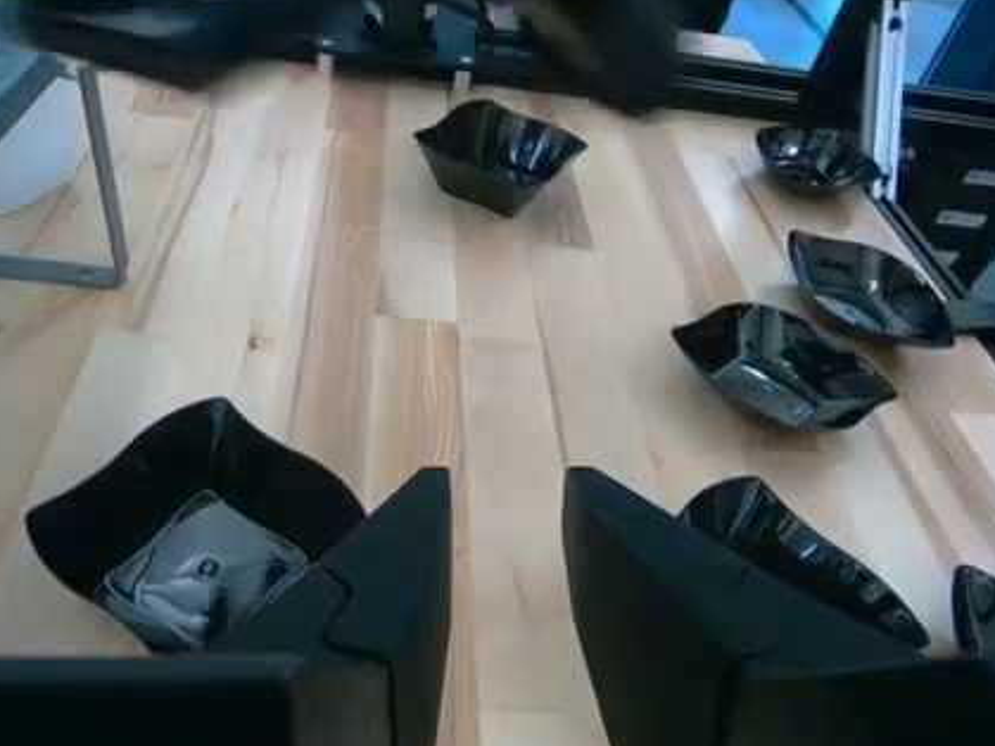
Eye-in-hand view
Input: Lateral shift needed to align the end effector with the dark pointed plate at (782,369)? Round it.
Output: right by 0.16 m
Input: From the tips of the fingers, how far forward along the approach axis is the dark pointed plate at (782,369)? Round it.
Output: 0.26 m
